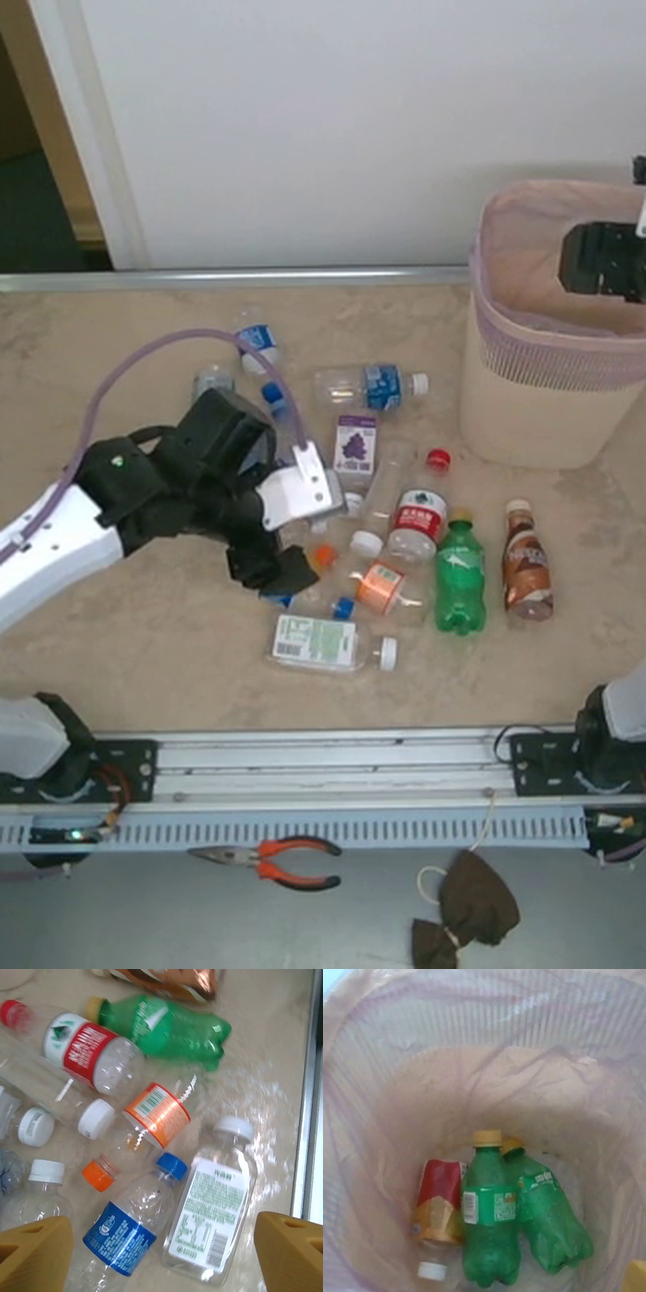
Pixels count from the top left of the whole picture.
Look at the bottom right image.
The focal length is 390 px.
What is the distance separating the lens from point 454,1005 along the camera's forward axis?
292 millimetres

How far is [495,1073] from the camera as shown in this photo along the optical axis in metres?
0.370

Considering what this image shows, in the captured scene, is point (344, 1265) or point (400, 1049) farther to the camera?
point (400, 1049)

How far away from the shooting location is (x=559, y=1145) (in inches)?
18.91

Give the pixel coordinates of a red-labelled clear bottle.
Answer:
(436,1214)

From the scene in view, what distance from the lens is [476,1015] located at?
302mm

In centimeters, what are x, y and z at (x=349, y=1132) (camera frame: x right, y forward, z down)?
(-9.4, 26.8, 0.2)

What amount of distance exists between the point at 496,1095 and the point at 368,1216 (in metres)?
0.178

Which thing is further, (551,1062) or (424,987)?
(551,1062)

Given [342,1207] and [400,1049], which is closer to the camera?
[342,1207]

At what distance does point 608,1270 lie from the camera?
35.3 centimetres

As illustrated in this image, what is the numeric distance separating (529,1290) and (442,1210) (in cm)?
13.6

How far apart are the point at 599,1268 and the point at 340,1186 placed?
10.10 inches

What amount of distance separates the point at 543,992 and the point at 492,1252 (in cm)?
24.8

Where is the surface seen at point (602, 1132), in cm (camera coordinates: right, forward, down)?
(11.5, 39.2, 0.3)

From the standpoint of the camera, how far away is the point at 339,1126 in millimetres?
255

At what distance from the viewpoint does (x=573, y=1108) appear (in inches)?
15.71

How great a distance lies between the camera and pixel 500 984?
0.278 meters
